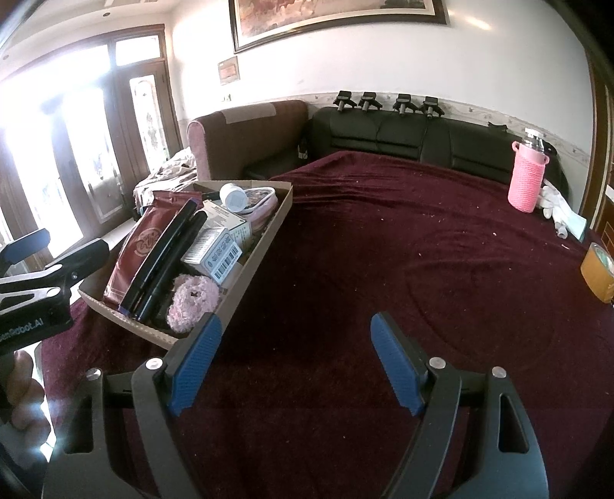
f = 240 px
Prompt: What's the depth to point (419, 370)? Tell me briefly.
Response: It's roughly 64 mm from the lens.

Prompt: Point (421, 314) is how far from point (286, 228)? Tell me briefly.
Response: Estimated: 215 mm.

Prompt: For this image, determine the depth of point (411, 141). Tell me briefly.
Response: 1169 mm, roughly.

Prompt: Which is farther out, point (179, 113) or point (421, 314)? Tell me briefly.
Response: Point (179, 113), it's more distant.

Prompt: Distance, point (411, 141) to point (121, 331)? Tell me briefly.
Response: Around 1503 mm, point to point.

